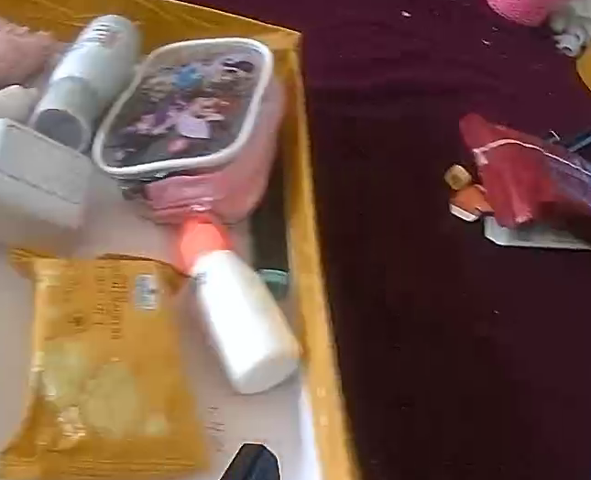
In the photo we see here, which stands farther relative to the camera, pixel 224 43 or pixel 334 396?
pixel 224 43

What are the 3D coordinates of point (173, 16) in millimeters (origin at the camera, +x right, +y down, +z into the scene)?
(-67, -115, 272)

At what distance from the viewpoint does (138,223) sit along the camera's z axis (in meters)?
0.22

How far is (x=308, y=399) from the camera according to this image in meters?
0.18

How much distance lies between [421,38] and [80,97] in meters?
0.31

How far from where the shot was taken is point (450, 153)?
33.9 centimetres

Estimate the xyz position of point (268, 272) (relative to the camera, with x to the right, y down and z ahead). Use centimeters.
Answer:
(-1.1, 1.2, 21.9)

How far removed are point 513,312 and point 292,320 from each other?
0.13 meters

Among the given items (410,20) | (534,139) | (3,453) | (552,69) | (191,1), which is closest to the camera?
(3,453)

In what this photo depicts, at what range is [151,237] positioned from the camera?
22.1 cm

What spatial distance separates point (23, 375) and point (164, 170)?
0.09m

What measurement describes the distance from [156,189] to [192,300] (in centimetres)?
4.5

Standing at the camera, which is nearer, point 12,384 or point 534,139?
point 12,384

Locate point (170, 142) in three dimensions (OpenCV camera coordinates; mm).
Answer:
(-50, -38, 216)

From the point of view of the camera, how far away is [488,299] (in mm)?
266

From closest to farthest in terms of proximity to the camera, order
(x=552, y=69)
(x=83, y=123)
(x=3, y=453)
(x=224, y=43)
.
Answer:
(x=3, y=453), (x=83, y=123), (x=224, y=43), (x=552, y=69)

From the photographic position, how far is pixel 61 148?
203mm

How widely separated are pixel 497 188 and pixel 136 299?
0.20m

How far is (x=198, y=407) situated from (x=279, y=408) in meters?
0.03

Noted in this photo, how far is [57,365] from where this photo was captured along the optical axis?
151 millimetres

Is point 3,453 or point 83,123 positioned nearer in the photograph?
point 3,453

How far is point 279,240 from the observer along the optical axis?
0.756 feet

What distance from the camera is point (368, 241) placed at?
265 mm
